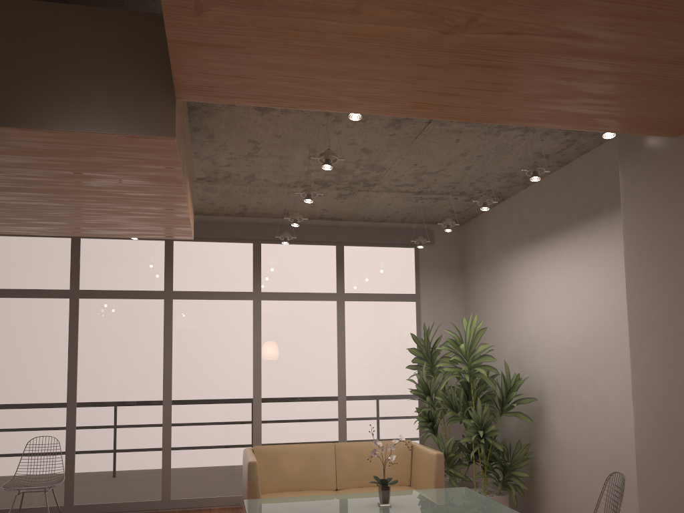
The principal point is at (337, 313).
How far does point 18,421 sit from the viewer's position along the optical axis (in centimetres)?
640

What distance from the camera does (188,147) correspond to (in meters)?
3.75

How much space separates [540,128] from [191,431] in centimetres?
481

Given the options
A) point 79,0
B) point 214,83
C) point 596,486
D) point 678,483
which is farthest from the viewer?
point 596,486

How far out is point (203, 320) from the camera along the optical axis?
6.89 metres

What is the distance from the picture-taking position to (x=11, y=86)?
2.50 meters

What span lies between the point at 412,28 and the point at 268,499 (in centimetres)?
364

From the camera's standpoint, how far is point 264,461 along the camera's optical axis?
5.68 meters

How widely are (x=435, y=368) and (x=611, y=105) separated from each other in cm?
453

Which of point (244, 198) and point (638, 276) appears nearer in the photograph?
point (638, 276)

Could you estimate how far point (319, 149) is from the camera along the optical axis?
16.1 ft

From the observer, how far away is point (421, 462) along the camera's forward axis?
571 cm

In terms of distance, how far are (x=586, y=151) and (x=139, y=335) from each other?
4.98 metres

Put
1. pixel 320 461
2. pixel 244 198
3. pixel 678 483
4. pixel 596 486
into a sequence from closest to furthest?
pixel 678 483 → pixel 596 486 → pixel 320 461 → pixel 244 198

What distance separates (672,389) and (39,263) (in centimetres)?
624

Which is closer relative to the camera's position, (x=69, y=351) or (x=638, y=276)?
(x=638, y=276)

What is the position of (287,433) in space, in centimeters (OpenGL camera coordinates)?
(-59, -142, -697)

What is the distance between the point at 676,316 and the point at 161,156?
2787mm

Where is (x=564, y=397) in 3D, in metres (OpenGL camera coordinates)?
(2.07, -0.77, -5.38)

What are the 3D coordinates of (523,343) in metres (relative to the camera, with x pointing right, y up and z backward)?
(1.93, -0.30, -6.11)

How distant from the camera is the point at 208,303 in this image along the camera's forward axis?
22.7 feet

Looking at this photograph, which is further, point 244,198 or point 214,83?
point 244,198

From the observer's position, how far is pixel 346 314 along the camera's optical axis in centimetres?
724
